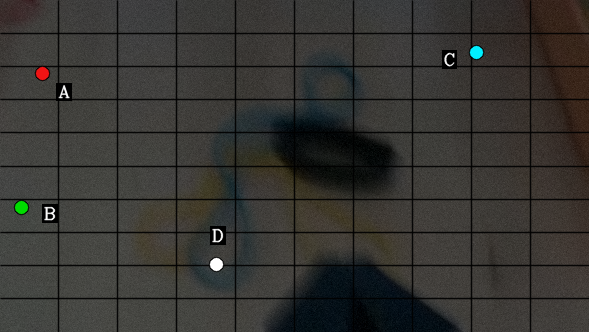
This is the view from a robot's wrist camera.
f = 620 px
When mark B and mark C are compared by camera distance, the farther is mark C.
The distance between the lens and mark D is 0.27 m.
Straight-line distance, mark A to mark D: 0.15 m.
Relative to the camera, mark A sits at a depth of 0.32 m.
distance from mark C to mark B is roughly 0.25 m
